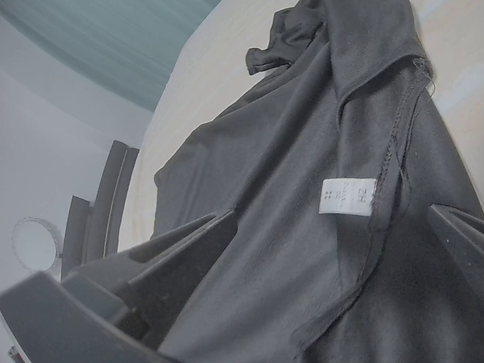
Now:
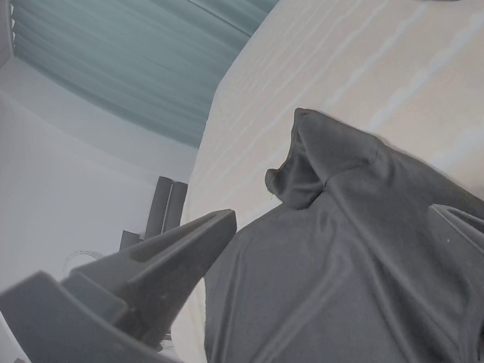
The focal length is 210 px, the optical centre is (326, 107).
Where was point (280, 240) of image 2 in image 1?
[253, 120]
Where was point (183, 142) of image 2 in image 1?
[142, 105]
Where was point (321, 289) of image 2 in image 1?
[307, 150]
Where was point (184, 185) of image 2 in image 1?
[137, 150]
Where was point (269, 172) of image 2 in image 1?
[252, 51]
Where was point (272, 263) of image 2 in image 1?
[239, 151]
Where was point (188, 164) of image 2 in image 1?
[146, 130]
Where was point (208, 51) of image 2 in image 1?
[182, 7]
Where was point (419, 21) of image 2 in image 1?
out of view
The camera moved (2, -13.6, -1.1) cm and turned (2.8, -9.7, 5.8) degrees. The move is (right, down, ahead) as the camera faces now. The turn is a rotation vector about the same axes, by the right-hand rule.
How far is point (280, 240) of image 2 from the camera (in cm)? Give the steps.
In image 1: (253, 120)
Lens distortion: too large to triangulate
Estimated depth ≈ 23.4 cm
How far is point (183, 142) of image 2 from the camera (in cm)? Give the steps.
In image 1: (142, 105)
Lens distortion: too large to triangulate
Estimated depth ≈ 217.1 cm
